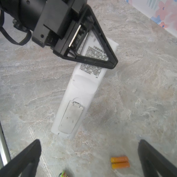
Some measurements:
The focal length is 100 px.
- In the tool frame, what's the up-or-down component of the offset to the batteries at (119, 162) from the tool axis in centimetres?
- 16.9 cm down
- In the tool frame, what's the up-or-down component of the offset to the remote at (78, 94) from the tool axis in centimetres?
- 0.5 cm up
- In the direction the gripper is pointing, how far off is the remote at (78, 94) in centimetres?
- around 8.0 cm
